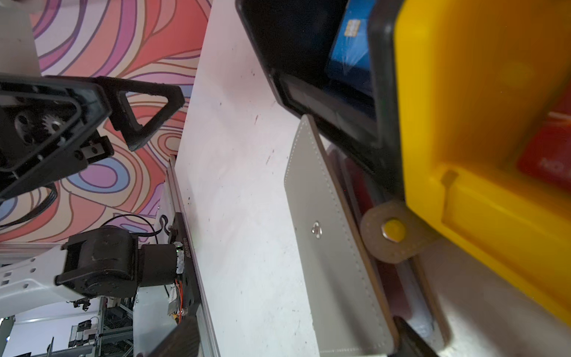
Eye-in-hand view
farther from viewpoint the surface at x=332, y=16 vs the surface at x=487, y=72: surface at x=332, y=16
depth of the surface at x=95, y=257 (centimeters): 33.8
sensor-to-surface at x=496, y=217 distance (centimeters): 6.4
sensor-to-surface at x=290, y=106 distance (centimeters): 17.0
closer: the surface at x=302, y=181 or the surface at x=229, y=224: surface at x=302, y=181
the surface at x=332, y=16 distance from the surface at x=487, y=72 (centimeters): 12.8
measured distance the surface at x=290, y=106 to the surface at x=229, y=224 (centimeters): 18.2
